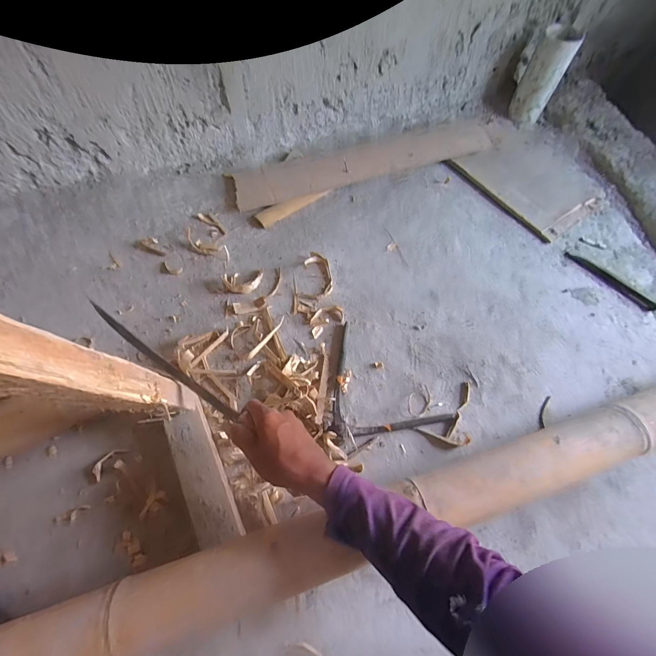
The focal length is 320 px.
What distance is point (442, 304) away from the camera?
25.64 inches

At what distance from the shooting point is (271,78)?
0.673m

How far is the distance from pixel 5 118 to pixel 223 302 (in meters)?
0.493

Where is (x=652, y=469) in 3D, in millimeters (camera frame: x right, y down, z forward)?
(488, 213, 486)

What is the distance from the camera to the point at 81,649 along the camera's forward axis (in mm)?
325

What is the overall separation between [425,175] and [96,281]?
77.0 cm

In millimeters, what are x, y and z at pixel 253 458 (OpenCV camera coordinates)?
(-87, 154, 379)

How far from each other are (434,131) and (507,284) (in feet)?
1.590

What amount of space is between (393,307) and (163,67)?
2.028ft

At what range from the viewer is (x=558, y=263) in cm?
72.0

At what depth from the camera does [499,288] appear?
2.197ft

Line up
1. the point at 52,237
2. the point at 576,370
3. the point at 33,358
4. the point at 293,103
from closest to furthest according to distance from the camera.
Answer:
1. the point at 33,358
2. the point at 576,370
3. the point at 52,237
4. the point at 293,103

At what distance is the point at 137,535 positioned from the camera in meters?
0.458

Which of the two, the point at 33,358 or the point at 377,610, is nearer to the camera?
the point at 33,358

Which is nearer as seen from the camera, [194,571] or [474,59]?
[194,571]

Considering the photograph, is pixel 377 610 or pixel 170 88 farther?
pixel 170 88

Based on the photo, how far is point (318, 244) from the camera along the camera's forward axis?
69.9 cm

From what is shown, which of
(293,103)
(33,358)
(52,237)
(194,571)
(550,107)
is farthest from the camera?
(550,107)

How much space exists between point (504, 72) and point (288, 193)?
70.9cm

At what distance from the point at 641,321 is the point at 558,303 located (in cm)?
17.5

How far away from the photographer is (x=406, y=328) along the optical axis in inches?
24.68

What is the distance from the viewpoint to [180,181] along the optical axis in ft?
2.454

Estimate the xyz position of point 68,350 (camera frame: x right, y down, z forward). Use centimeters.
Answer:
(-19.7, 1.7, 24.6)
